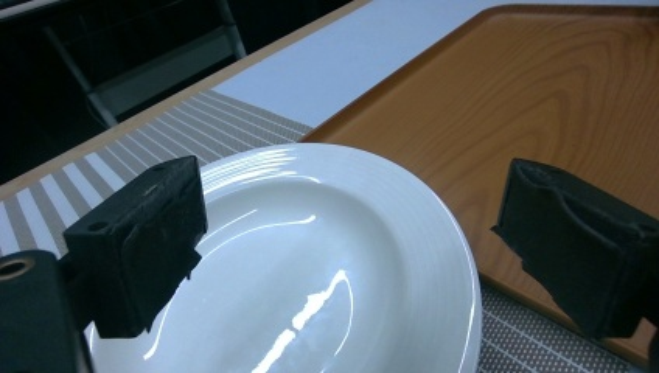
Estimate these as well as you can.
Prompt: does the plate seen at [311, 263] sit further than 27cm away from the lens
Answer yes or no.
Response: no

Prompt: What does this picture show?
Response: A shiny, empty white plate sits between two dark gripper fingers, with a brown wood-grain tray beside it on a partly striped surface.

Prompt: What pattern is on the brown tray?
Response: Wood grain

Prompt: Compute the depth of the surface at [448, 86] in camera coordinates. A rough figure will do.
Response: 32cm

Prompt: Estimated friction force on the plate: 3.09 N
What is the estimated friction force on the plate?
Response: 3.09 N

